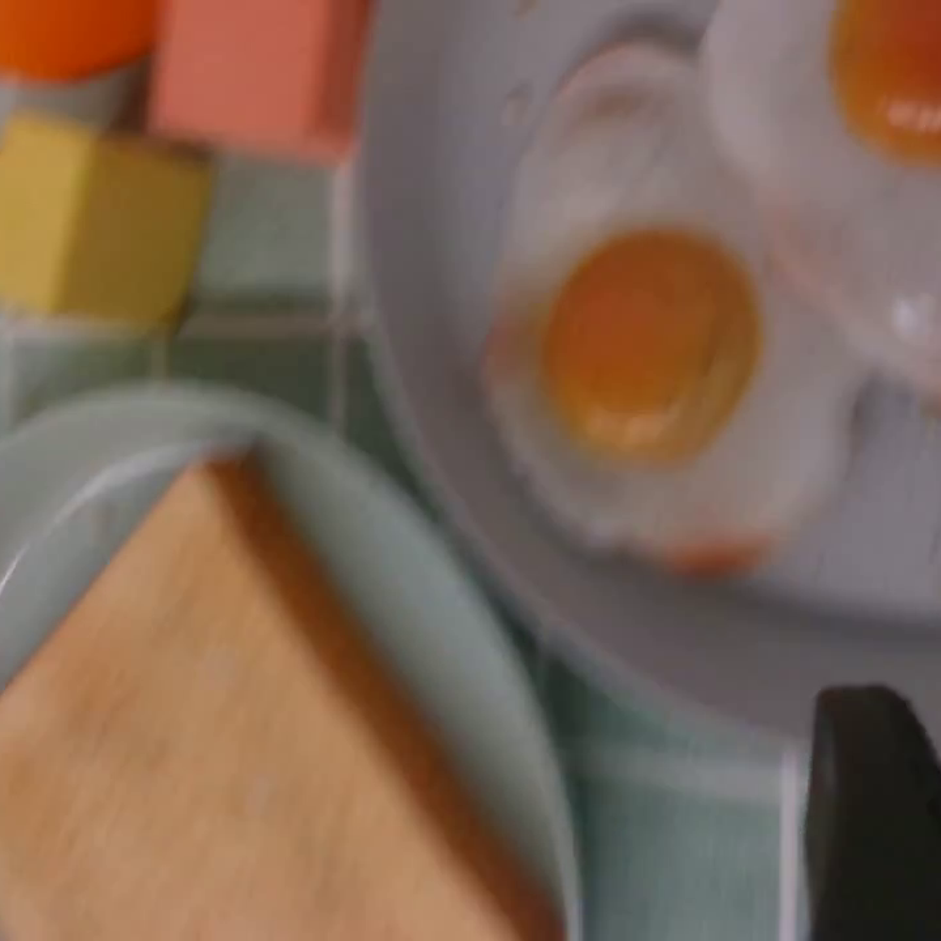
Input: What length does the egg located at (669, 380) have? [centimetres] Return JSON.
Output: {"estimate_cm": 8.7}
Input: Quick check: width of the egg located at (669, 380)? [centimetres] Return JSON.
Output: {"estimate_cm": 5.8}
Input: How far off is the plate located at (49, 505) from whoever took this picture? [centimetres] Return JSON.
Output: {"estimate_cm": 27.3}
